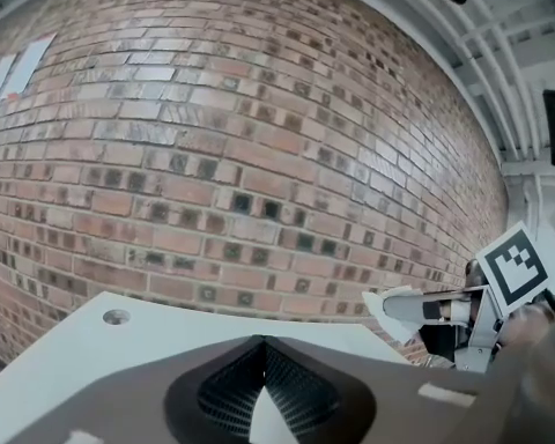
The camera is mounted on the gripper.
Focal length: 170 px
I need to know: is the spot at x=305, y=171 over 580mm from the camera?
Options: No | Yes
No
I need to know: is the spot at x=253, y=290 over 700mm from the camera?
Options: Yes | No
No
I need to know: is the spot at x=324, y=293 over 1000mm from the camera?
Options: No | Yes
No
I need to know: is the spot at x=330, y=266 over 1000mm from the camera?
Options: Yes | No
No
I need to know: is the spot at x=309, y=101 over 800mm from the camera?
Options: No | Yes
No
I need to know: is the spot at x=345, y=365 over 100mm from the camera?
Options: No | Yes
No
